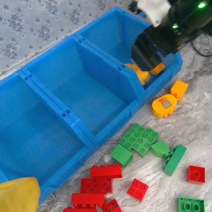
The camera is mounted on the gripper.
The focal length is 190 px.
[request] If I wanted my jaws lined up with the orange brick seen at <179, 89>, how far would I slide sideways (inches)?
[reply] Should be 4.5 inches to the right.
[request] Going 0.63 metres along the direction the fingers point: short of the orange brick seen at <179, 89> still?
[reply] No.
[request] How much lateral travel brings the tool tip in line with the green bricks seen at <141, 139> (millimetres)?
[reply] Looks like 18 millimetres to the right.
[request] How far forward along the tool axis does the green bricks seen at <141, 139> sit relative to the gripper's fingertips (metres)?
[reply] 0.299 metres forward.
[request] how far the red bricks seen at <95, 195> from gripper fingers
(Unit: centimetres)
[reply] Looks like 30.9 centimetres.
